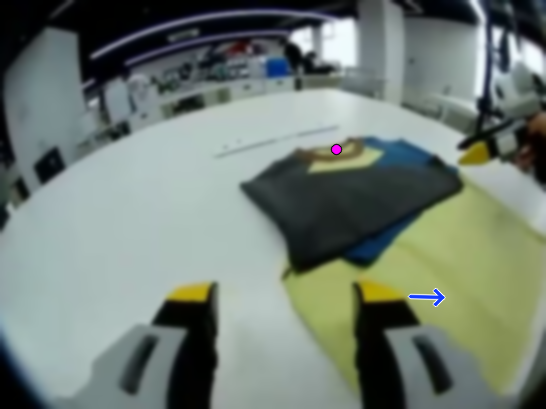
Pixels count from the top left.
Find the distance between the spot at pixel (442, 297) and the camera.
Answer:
Approx. 11.6 cm
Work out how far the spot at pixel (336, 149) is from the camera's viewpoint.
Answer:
Approx. 34.1 cm
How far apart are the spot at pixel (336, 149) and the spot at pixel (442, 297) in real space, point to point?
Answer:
Approx. 29.1 cm
